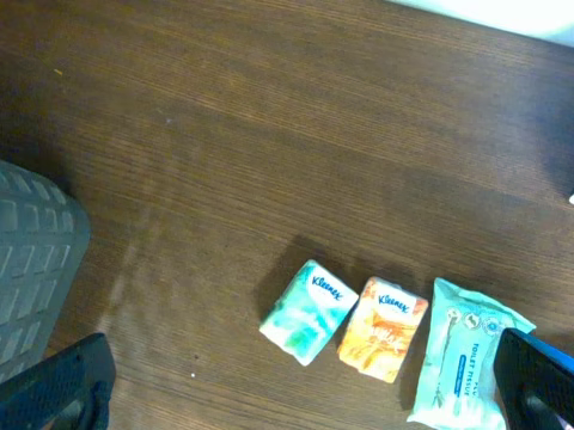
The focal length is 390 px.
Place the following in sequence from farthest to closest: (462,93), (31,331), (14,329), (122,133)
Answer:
(122,133), (462,93), (31,331), (14,329)

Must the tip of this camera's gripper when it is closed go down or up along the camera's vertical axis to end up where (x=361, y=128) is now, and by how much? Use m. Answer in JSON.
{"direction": "up", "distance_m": 0.116}

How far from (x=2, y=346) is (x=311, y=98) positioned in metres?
0.322

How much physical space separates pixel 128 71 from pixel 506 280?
1.354ft

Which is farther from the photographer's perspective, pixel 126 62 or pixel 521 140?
pixel 126 62

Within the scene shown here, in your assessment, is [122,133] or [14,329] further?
[122,133]

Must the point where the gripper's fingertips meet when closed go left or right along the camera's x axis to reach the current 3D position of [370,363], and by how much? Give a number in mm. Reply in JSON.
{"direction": "right", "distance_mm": 66}

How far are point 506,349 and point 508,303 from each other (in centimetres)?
29.2

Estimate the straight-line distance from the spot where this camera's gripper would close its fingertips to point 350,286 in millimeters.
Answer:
266

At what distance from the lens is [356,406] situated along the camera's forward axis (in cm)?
34.4

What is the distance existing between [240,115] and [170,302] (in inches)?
7.50

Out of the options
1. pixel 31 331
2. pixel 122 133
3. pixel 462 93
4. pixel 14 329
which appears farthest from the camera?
pixel 122 133

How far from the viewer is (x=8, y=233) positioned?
26.3cm

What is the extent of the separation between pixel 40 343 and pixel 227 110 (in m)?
0.272

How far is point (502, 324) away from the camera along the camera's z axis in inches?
11.73

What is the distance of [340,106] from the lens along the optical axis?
0.367 meters

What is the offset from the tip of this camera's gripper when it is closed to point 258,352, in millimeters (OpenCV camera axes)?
(-30, 93, 263)

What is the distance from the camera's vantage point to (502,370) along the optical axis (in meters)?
0.090

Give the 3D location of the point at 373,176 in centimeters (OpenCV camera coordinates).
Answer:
(8.1, -3.6, 35.9)

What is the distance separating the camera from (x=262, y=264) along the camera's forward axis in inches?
14.33

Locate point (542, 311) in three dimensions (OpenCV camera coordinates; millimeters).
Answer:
(229, 86, 333)

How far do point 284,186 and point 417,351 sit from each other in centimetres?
19.4

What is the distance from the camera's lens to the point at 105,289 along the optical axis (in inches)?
14.89

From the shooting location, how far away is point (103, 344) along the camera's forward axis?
95 millimetres

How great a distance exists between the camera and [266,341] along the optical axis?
1.175 feet

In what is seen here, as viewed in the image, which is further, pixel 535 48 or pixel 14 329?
pixel 535 48

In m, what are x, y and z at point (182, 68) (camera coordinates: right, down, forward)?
(-0.103, -0.144, 0.388)
